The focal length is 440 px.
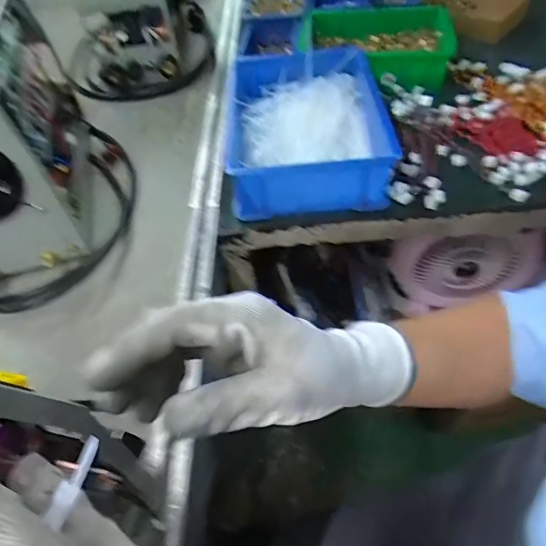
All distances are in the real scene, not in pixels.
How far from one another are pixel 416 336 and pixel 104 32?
0.776 m

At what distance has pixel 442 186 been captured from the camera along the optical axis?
0.570m

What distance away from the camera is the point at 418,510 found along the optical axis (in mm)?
442

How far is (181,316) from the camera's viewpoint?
0.213 metres

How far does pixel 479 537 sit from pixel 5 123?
0.505 metres

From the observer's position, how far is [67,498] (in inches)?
5.55

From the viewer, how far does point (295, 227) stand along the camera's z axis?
557 mm

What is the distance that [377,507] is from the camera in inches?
17.95

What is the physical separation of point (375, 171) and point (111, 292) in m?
0.345

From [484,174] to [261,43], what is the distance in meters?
0.487

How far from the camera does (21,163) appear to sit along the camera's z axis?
445 mm

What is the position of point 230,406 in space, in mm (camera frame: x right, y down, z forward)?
(-19, 60, 197)

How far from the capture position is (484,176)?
23.44 inches

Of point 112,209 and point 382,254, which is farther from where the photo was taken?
point 382,254

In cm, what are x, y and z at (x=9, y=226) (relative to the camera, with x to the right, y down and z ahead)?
(-30.5, -5.4, 50.3)

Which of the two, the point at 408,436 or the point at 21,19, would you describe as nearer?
the point at 408,436

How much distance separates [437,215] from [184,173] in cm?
37.1

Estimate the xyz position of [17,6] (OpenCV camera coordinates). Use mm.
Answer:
(-363, -379, 619)

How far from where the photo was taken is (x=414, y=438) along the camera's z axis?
0.445 meters

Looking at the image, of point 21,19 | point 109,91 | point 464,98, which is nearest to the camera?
point 21,19

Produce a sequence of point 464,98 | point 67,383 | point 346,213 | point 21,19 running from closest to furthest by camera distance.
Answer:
point 67,383 → point 346,213 → point 21,19 → point 464,98

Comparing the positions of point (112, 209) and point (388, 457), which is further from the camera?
point (112, 209)

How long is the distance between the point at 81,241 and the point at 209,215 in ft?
0.556
